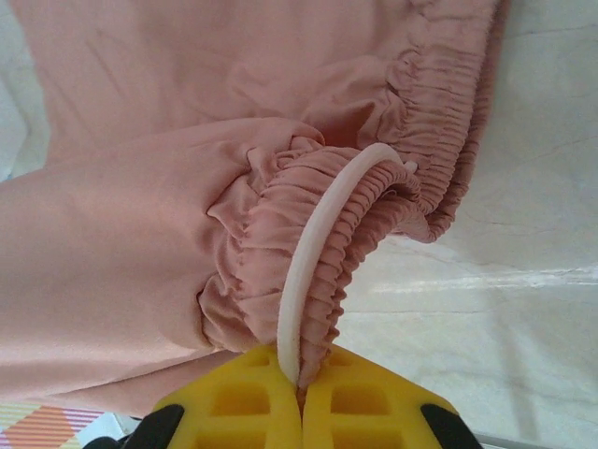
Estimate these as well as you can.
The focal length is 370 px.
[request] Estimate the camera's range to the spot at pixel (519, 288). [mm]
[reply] Approximately 201mm.
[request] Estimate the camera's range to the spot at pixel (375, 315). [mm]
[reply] Approximately 268mm.
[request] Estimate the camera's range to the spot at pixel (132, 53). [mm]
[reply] Approximately 322mm.
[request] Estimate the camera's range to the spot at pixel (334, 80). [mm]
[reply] Approximately 214mm.
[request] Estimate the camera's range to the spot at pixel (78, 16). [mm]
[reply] Approximately 359mm.
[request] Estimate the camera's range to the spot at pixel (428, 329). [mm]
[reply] Approximately 245mm.
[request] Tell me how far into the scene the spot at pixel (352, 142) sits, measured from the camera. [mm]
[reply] Approximately 205mm.
